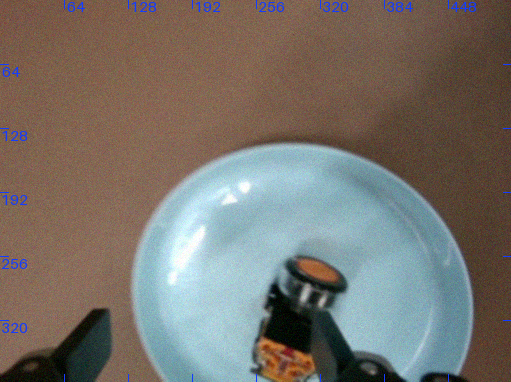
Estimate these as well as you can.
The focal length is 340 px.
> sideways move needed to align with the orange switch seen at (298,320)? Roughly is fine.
right: 5 centimetres
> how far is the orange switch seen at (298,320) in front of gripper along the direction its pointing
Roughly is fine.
approx. 2 centimetres
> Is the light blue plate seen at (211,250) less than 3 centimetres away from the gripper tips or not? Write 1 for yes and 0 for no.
0
